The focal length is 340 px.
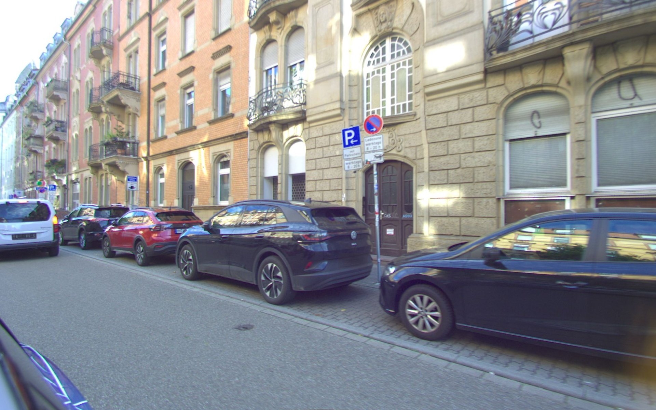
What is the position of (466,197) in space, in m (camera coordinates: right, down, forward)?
(3.05, -0.12, 7.22)

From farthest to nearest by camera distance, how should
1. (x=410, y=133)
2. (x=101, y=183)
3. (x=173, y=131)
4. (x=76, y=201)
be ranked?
(x=76, y=201) → (x=101, y=183) → (x=173, y=131) → (x=410, y=133)

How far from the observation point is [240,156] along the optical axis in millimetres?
12627

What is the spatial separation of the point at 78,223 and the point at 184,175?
4.76 m

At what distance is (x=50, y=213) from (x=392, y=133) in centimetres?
1082

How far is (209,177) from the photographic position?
1399 cm

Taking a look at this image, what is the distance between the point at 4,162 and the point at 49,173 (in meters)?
37.2

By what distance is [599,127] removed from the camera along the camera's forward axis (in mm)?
6084

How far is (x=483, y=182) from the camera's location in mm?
7019

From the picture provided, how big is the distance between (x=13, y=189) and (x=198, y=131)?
154ft

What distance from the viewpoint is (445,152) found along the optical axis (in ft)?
24.7

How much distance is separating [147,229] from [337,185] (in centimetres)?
511

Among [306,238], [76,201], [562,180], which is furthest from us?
[76,201]

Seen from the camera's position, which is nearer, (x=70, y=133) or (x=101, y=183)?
(x=101, y=183)

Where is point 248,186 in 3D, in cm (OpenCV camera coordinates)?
(-269, -63, 1228)

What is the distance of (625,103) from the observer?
5.79 m

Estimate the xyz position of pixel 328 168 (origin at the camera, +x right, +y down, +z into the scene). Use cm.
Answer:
(15, -98, 979)

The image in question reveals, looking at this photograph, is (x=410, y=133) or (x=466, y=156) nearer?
(x=466, y=156)

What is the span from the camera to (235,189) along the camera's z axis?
12.8m

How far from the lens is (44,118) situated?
35856 millimetres

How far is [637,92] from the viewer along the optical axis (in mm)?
5747

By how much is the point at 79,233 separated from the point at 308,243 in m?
12.3

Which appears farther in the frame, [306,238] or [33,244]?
[33,244]
